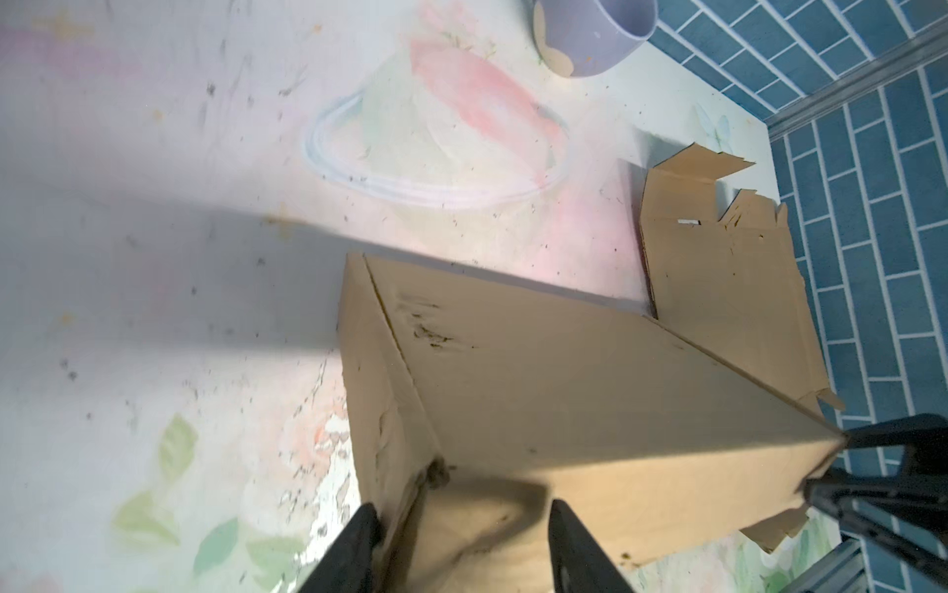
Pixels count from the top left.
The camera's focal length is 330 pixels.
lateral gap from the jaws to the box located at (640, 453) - right 2.4 inches
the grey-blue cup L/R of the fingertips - right
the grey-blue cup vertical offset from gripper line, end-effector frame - up 6.8 inches
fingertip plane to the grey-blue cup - 12.7 inches
